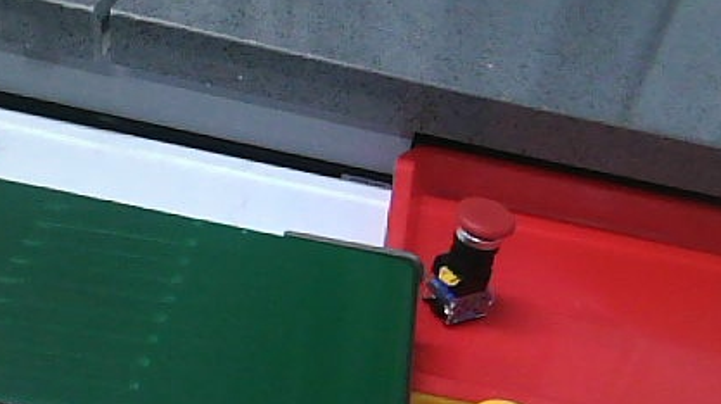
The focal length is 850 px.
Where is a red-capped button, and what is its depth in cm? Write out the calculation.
Position in the image: (486, 220)
Edges: (459, 219), (514, 219)
Span in the image = 514 - 459 = 55 px
True span: about 3.4 cm
Distance from the camera = focal length * true span / span in the image = 850 * 3.4 / 55 = 52.5 cm
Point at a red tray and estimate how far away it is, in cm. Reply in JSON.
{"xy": [663, 316], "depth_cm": 58.7}
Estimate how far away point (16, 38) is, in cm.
58.6
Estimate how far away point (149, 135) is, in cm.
64.1
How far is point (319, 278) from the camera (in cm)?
44.5
